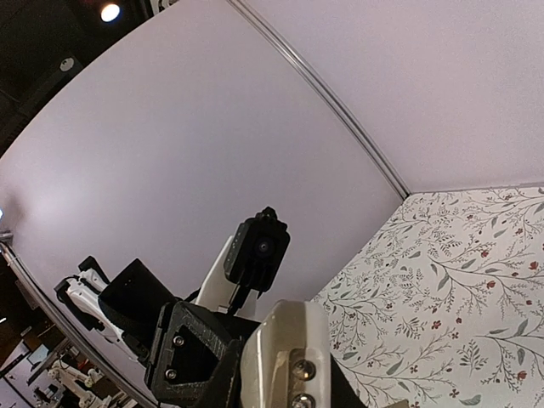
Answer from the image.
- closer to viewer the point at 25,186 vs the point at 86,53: point at 25,186
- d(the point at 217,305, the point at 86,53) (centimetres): 300
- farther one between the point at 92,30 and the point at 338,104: point at 92,30
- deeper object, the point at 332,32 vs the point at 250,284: point at 332,32
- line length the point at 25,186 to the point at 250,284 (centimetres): 83
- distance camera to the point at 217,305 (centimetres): 20
